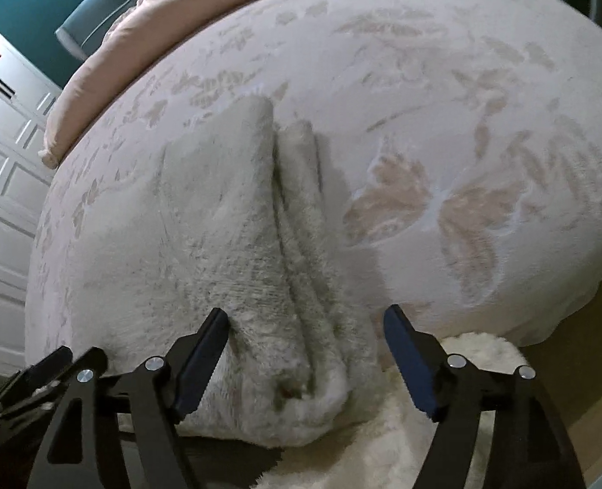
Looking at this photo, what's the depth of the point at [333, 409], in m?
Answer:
0.100 m
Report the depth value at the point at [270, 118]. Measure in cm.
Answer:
15.3 cm
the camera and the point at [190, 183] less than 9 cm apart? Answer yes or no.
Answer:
no
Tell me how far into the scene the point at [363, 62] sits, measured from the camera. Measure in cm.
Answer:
23.0 cm
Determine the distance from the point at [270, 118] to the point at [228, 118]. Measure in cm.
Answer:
3.5 cm
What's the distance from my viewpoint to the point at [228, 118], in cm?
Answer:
16.6 cm
